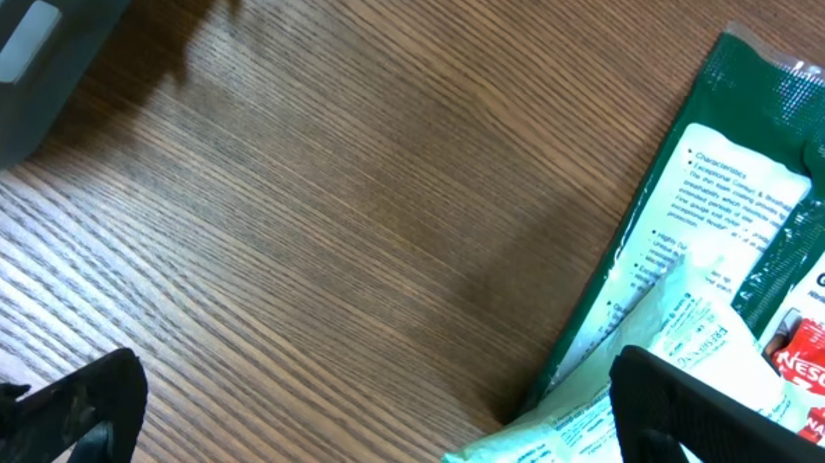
> Please report the left/right offset of the green packet located at <728, 184> from the gripper.
The lateral shift required before the jaws line up with the green packet located at <728, 184> is 0.137 m to the right.
> How far from the camera would you say the green packet located at <728, 184> is?
The distance between the camera and the green packet located at <728, 184> comes out to 0.176 m.
